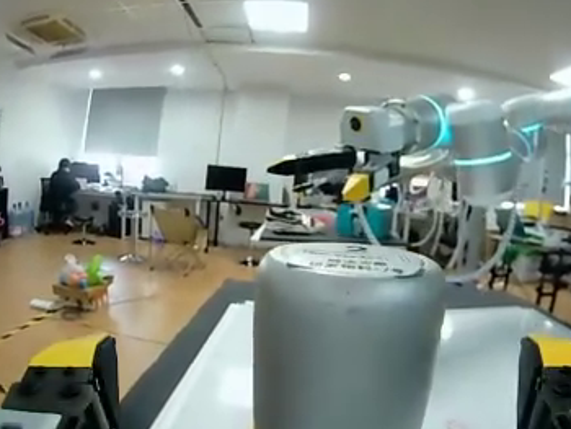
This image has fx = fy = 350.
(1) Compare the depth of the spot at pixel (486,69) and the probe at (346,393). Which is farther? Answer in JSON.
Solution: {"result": "spot at pixel (486,69)"}
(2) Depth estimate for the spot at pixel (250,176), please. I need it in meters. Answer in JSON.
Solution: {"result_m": 4.979}
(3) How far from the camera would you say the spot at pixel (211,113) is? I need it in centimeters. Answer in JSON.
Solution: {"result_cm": 493.8}
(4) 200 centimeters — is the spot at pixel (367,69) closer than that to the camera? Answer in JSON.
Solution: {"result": false}
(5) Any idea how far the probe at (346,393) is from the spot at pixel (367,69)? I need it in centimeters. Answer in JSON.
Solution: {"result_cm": 439.3}
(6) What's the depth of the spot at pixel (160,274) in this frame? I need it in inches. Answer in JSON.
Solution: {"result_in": 132.6}
